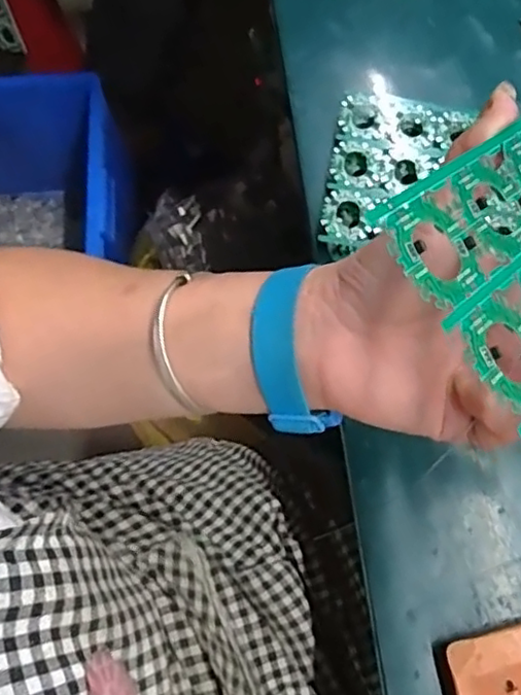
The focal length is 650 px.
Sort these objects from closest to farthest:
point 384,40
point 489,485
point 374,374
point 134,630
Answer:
point 374,374 → point 134,630 → point 489,485 → point 384,40

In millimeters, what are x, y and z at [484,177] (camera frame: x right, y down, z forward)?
(78, -59, 212)

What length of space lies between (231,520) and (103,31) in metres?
0.755

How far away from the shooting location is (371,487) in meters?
0.375

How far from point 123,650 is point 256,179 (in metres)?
0.524

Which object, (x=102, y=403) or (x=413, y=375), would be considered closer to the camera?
(x=413, y=375)

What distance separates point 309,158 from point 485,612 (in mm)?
304

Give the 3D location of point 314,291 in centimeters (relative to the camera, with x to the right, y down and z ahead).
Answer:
(2.4, -2.4, 26.6)

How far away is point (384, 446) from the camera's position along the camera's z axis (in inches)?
15.08

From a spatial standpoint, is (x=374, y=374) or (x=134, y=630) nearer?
(x=374, y=374)

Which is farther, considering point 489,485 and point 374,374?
point 489,485

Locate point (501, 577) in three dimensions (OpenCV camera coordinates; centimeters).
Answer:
(13.7, 12.9, 35.5)

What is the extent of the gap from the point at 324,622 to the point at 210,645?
90 millimetres

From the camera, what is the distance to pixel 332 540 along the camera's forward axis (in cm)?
45.6

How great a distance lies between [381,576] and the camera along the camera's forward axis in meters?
0.363

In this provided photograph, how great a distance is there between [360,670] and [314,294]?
29.2cm

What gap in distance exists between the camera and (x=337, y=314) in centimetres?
25.9

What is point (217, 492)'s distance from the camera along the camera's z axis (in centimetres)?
48.8

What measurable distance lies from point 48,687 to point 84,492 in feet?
0.712

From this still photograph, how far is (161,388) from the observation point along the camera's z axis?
0.314 m

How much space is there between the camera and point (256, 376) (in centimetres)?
28.0

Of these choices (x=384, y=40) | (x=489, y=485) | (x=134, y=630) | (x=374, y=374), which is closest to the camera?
(x=374, y=374)

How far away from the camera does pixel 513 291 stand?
0.660 ft
